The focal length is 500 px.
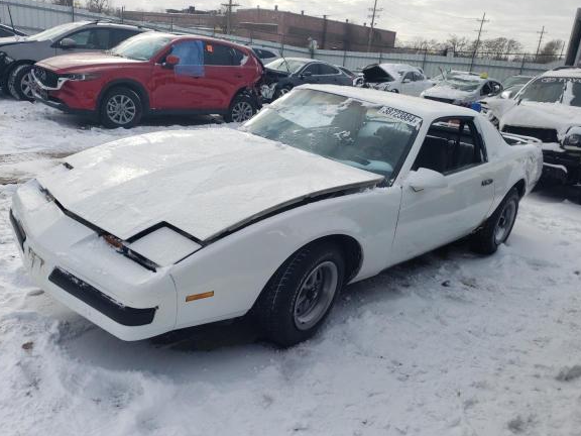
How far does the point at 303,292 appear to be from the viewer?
2977 mm

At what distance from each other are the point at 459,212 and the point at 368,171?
1.11 meters

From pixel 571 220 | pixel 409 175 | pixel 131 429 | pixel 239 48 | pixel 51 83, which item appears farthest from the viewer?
pixel 239 48

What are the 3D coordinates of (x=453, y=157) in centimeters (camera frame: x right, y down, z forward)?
(135, -50, 415)

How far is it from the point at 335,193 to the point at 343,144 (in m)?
0.76

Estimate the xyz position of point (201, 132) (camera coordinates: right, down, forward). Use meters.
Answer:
(-0.71, -0.68, 3.95)

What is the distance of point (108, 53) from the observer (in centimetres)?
919

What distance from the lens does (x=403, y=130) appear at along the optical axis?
3667 mm

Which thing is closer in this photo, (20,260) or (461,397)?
(461,397)

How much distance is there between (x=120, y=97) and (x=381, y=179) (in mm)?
6397

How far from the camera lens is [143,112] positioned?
343 inches

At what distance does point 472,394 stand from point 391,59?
34253 mm

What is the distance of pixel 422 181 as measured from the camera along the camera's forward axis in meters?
3.43

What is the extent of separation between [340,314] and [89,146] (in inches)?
211

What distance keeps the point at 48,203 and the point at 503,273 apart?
12.4 feet

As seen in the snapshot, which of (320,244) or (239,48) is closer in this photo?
(320,244)

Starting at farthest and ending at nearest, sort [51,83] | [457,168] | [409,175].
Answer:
[51,83]
[457,168]
[409,175]

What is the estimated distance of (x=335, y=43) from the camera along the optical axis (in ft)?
212

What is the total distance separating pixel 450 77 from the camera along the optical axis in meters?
17.1

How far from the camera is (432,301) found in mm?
3831

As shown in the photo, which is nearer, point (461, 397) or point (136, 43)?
point (461, 397)

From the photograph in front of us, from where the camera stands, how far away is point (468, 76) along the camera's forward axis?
16851mm

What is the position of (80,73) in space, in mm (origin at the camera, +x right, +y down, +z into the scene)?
(-3376, -2322, 7921)
